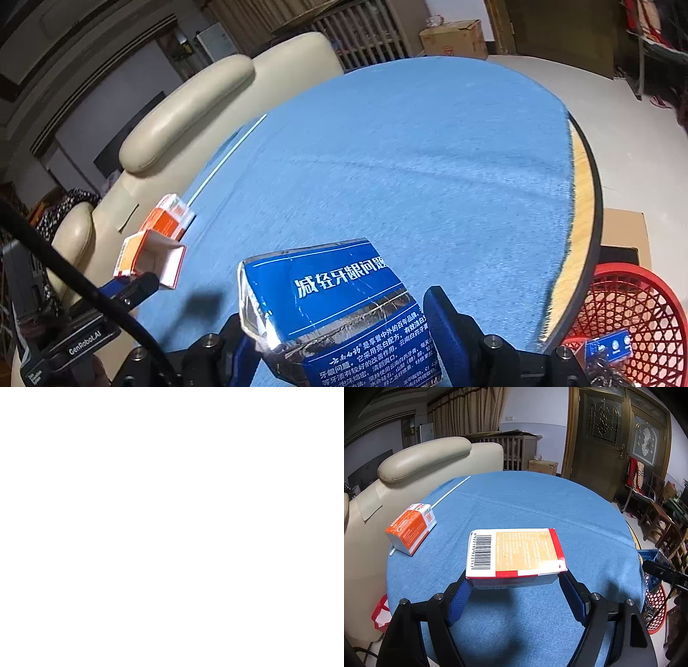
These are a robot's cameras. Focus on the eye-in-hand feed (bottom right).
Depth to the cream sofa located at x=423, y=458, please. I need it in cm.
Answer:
It's about 37.9 cm away.
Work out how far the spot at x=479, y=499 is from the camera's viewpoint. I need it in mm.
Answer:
About 440 mm.
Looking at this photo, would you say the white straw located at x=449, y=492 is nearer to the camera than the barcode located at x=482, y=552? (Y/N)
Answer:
N.
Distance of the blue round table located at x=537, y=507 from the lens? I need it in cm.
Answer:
Close to 40.7 cm.
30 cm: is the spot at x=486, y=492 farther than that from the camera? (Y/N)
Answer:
Y.
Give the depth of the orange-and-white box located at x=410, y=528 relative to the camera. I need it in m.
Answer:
Close to 0.232 m.
